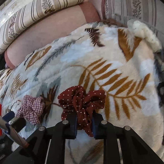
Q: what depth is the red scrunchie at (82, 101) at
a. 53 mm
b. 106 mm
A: b
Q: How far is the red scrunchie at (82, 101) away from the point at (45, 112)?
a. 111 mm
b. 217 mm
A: a
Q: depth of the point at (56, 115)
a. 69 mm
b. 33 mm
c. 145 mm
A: c
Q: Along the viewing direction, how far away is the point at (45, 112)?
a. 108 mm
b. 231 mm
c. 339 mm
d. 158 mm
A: d
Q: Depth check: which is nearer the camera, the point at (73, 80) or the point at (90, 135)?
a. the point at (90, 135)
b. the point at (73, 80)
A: a
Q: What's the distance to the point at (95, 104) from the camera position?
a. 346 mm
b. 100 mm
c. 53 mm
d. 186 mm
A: b
